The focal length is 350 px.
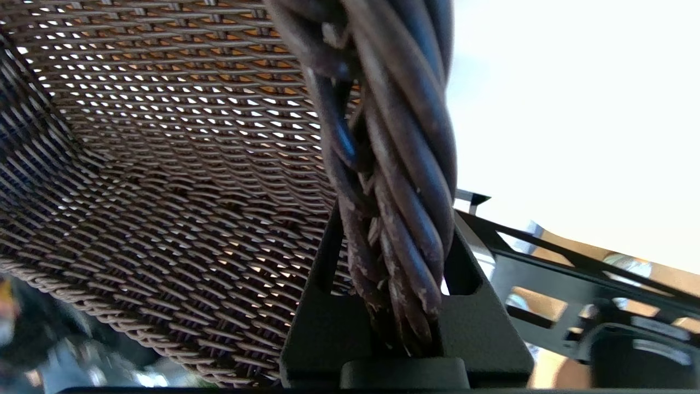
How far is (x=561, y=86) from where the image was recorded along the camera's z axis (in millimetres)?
242

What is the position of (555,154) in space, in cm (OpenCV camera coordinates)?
(15.9, -3.5, 27.2)

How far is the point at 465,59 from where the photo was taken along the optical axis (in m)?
0.259

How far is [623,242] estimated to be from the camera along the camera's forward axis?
0.292 meters

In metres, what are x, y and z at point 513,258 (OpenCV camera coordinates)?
(0.162, 0.058, 0.351)

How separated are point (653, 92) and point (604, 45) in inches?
1.79

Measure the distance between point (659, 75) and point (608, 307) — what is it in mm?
226

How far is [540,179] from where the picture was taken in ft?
0.951

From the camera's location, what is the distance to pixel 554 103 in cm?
25.1

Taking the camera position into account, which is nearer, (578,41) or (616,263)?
(578,41)

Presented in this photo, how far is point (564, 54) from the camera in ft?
0.757

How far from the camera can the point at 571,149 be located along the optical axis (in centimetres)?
26.6

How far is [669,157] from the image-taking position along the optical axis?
0.799 feet

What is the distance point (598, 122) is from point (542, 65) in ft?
0.189

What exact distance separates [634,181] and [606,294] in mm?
128

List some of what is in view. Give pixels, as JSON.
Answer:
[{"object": "open weave", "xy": [164, 164]}]
